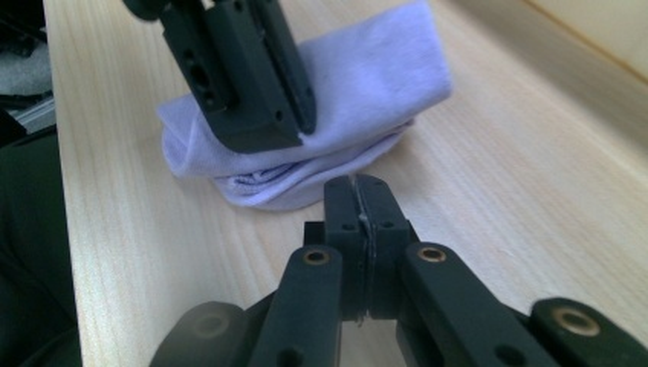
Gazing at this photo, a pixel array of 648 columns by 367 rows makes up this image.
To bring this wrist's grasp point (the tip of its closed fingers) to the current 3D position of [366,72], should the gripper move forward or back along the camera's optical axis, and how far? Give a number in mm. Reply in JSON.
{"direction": "back", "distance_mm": 19}

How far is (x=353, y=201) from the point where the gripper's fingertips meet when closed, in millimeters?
35

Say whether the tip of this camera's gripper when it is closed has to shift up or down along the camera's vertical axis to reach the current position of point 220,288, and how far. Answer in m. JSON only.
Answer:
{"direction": "down", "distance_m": 0.029}

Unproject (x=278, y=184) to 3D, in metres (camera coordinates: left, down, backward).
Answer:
(0.015, 0.000, -0.112)

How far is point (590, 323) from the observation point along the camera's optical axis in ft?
0.160

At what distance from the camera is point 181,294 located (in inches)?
4.50

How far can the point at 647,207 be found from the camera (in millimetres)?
104

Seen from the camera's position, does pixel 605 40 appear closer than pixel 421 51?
No

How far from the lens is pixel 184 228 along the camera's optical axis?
12.6 cm

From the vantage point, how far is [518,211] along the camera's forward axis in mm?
110

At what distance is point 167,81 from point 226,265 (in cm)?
10.3

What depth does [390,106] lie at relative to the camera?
92 millimetres

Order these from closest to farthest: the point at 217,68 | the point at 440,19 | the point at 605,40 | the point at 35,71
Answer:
the point at 217,68, the point at 605,40, the point at 440,19, the point at 35,71

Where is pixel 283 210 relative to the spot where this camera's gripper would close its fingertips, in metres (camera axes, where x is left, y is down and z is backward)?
(0.023, 0.003, -0.010)

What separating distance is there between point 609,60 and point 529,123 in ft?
0.145

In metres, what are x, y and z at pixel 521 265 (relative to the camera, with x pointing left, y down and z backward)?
(-0.061, 0.025, -0.102)

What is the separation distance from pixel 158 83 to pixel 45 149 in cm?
17.8

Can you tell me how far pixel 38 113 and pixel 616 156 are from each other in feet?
4.583

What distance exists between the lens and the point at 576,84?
12.8cm

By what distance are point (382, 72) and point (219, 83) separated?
0.144ft

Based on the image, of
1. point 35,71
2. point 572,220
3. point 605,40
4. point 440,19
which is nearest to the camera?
point 572,220

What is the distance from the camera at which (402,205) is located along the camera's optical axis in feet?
0.385

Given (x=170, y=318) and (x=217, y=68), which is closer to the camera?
(x=217, y=68)

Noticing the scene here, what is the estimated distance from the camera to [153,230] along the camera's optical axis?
0.419 feet

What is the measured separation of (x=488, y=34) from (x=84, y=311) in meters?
0.195

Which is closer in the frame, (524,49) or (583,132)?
(583,132)

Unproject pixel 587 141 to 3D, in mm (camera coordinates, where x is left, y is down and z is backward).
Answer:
(-94, -15, -117)
